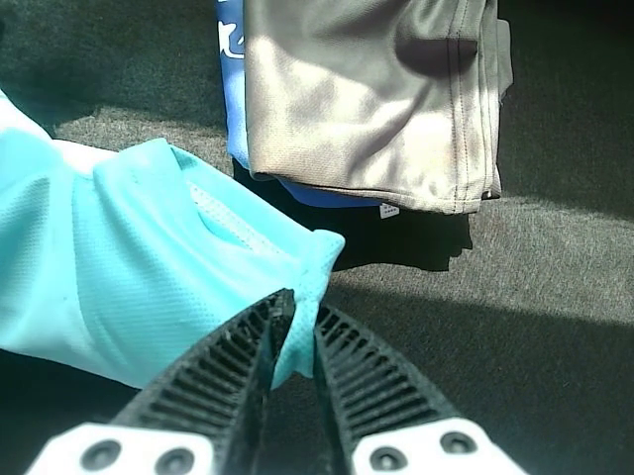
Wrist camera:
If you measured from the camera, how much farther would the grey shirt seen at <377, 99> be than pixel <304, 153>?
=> Around 40 mm.
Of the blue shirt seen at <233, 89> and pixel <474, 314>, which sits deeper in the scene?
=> Pixel <474, 314>.
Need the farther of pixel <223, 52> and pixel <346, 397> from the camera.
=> Pixel <223, 52>.
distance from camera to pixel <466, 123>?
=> Around 292 mm.
